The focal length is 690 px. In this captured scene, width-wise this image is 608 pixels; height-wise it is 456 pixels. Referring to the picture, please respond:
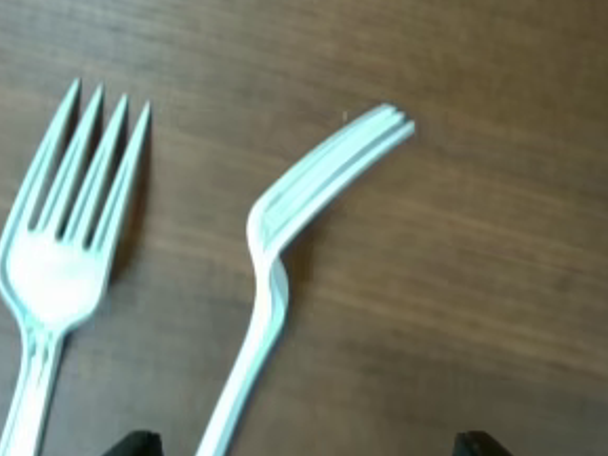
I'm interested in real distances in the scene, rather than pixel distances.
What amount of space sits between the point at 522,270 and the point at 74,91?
0.12 meters

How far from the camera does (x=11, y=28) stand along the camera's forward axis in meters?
0.17

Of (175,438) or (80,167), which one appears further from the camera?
(175,438)

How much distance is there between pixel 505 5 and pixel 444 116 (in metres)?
0.03

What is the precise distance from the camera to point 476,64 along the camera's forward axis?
16.2 cm

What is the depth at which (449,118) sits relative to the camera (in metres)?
0.17

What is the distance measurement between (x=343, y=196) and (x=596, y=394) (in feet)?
0.28

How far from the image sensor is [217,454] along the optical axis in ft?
0.63

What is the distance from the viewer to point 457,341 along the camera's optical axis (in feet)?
0.59

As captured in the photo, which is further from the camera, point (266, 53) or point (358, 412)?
point (358, 412)

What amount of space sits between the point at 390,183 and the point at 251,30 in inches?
1.98

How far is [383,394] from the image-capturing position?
0.602 feet

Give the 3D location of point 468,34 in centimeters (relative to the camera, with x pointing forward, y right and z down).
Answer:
(16.0, 3.9, -4.6)

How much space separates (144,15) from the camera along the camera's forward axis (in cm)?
16.5

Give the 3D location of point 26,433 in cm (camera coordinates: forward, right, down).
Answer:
(19.3, -7.8, 5.8)

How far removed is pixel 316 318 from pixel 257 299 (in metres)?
0.02

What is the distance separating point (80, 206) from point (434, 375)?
0.330 ft

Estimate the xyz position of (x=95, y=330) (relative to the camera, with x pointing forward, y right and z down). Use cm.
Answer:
(18.5, -5.6, 2.8)

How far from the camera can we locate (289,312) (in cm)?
18.0

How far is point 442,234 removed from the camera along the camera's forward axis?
0.17m
